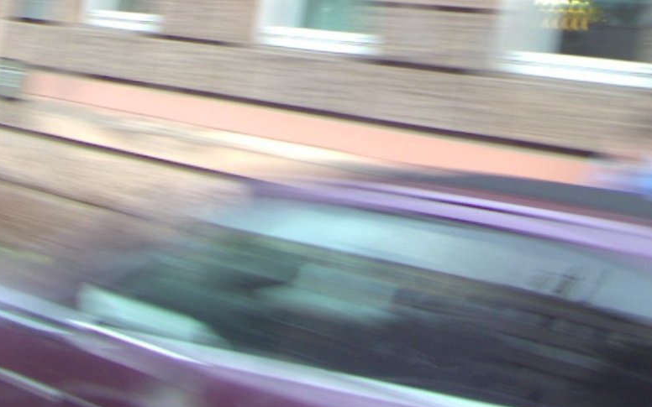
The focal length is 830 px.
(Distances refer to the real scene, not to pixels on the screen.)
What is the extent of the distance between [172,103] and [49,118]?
1.31 meters

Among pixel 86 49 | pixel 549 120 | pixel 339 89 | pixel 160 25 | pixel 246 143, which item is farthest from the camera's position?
pixel 86 49

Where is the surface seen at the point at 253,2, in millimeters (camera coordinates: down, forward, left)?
(-1534, 6455, 571)

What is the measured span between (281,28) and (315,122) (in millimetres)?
1072

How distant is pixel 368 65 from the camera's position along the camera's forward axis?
19.2ft

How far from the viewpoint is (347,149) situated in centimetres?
592

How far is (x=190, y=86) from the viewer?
6.65m

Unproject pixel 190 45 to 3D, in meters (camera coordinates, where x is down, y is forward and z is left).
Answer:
(-1.25, 6.75, 1.11)

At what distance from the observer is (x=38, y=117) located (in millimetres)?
7442

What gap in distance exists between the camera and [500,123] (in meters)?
5.28

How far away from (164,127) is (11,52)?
6.70ft

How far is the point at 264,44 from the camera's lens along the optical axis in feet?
21.9

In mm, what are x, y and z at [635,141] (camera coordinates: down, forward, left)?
(-353, 4841, -1829)

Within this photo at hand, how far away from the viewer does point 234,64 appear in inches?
253

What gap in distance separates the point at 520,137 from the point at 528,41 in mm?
803

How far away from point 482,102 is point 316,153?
1307 mm

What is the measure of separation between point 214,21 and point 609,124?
10.4ft

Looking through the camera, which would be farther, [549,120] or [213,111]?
[213,111]

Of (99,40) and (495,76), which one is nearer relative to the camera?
(495,76)

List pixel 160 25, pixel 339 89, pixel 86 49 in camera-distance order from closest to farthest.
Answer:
pixel 339 89 < pixel 160 25 < pixel 86 49

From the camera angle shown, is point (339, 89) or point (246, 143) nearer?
point (339, 89)

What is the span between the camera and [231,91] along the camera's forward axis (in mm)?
6450

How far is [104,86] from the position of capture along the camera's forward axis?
718 centimetres
